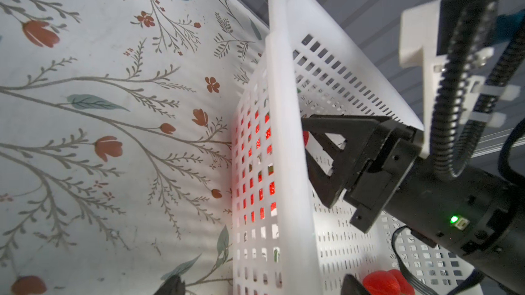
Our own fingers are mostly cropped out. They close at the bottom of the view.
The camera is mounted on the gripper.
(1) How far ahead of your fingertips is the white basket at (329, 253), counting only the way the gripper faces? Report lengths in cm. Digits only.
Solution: 11.5
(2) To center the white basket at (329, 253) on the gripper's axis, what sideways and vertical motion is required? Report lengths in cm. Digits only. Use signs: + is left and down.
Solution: [-8.0, 11.0]
